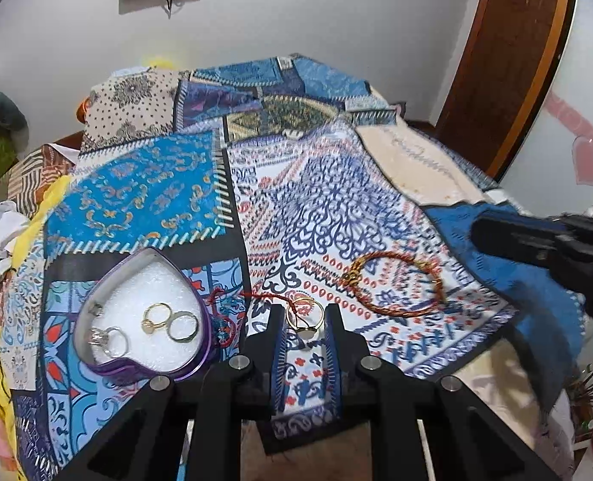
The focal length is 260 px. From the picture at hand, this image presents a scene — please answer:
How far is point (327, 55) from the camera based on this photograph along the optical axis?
130.3cm

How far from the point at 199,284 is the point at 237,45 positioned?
1420 mm

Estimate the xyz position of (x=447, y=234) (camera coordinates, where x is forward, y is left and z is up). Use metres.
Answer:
(0.200, -0.130, 0.005)

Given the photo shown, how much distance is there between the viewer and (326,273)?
166 mm

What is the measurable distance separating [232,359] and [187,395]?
2.0 cm

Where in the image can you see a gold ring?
[303,320]

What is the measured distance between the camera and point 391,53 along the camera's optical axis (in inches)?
53.95

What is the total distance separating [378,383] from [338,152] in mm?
229

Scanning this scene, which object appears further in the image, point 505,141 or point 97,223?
point 505,141

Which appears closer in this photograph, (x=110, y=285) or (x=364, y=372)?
(x=364, y=372)

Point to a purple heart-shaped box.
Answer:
(105, 366)

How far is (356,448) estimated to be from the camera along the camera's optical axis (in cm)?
8.7

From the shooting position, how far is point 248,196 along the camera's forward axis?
0.267 m

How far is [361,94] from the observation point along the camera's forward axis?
645 millimetres

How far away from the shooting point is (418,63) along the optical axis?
1479 mm

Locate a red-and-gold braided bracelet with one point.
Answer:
[396, 281]

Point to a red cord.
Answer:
(267, 295)

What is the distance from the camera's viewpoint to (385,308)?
15.1 centimetres

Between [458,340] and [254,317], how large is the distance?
0.122m

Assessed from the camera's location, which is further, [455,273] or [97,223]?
[97,223]

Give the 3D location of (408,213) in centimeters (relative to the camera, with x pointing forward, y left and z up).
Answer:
(21.1, -9.6, 2.4)
